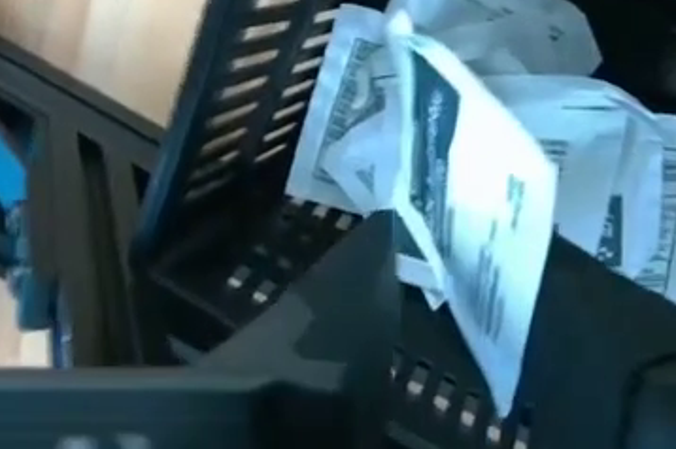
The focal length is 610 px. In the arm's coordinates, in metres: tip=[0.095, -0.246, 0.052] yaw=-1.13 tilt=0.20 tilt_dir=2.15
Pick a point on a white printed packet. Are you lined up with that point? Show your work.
White printed packet: pixel (478, 236)
Spot straight below the gripper: (478, 134)
Error right in the image: about 0.006 m
Error up in the image: about 0.010 m (measured in the arm's xy plane; from this camera angle, the point appears below the landing spot)
Image right, in the arm's axes = (cos(yaw), sin(yaw)) = (cos(-1.13), sin(-1.13)) = (0.427, -0.904)
Image up, in the arm's axes = (-sin(yaw), cos(yaw)) = (0.904, 0.427)
Move = error right * image right + error up * image up = 0.006 * (0.427, -0.904) + 0.010 * (0.904, 0.427) = (0.012, -0.001) m
Target = tip + move = (0.095, -0.246) + (0.012, -0.001) = (0.107, -0.247) m
Length of the move = sqrt(0.012^2 + (-0.001)^2) = 0.012 m
Lined up (within 0.02 m)? 0.012 < 0.02, so yes
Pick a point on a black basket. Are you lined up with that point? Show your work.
Black basket: pixel (261, 0)
Spot straight below the gripper: (478, 134)
Error right in the image: about -0.037 m
Error up in the image: about 0.041 m
Image right, in the arm's axes = (cos(yaw), sin(yaw)) = (cos(-1.13), sin(-1.13)) = (0.427, -0.904)
Image up, in the arm's axes = (-sin(yaw), cos(yaw)) = (0.904, 0.427)
Move = error right * image right + error up * image up = -0.037 * (0.427, -0.904) + 0.041 * (0.904, 0.427) = (0.021, 0.051) m
Target = tip + move = (0.095, -0.246) + (0.021, 0.051) = (0.116, -0.195) m
Length of the move = sqrt(0.021^2 + 0.051^2) = 0.055 m
Lined up (within 0.02 m)? 0.055 >= 0.02, so no
